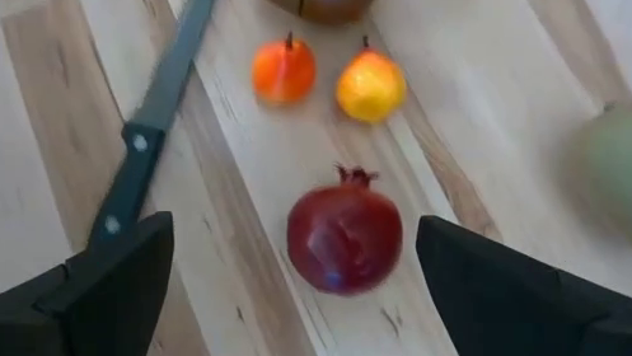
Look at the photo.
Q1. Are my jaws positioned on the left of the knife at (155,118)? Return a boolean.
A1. False

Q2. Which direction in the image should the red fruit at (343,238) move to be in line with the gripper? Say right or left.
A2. left

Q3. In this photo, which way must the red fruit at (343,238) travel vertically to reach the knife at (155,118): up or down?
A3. up

